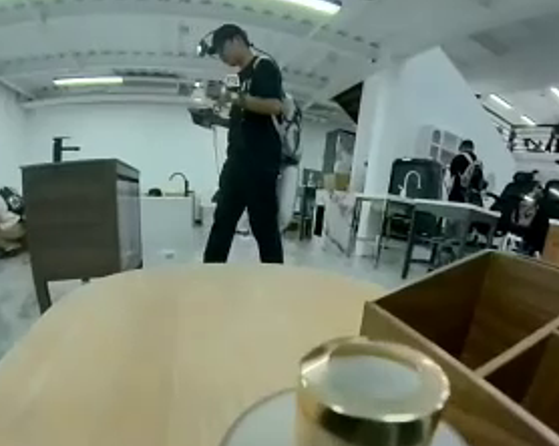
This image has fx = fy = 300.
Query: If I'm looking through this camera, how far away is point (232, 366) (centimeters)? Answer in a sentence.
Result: The distance from the camera to point (232, 366) is 22.9 cm.
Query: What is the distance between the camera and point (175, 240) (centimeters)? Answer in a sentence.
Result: In camera coordinates, point (175, 240) has a depth of 297.5 cm.
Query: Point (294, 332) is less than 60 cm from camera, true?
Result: yes
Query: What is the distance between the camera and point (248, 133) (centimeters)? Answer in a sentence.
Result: The estimated depth of point (248, 133) from the camera is 173.3 cm.
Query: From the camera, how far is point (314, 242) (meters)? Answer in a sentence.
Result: The depth of point (314, 242) is 4.103 m.
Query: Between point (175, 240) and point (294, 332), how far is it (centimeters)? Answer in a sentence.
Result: The estimated distance from point (175, 240) to point (294, 332) is 285.8 cm.
